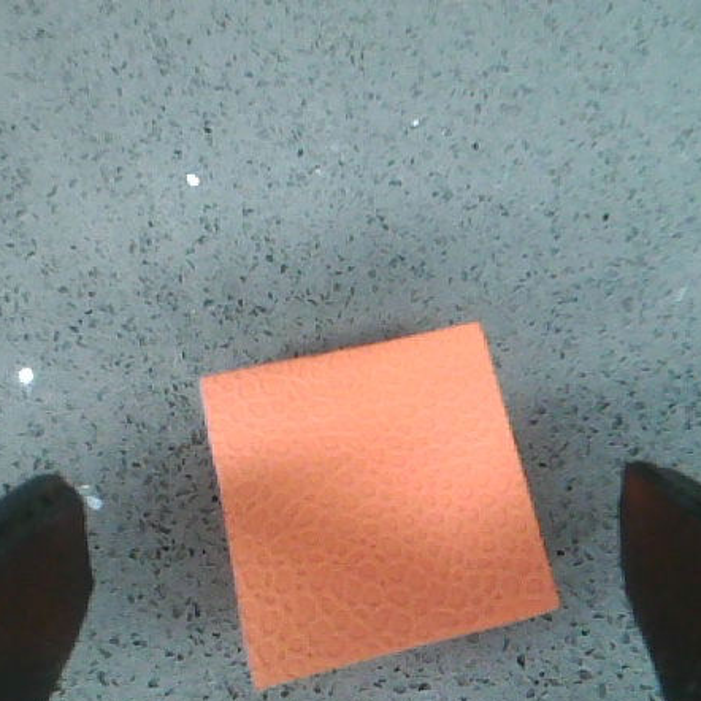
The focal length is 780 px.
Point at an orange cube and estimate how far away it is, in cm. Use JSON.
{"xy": [384, 535], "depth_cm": 14.8}
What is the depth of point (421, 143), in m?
0.243
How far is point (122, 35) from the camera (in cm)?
24.7
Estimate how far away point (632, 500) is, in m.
0.100
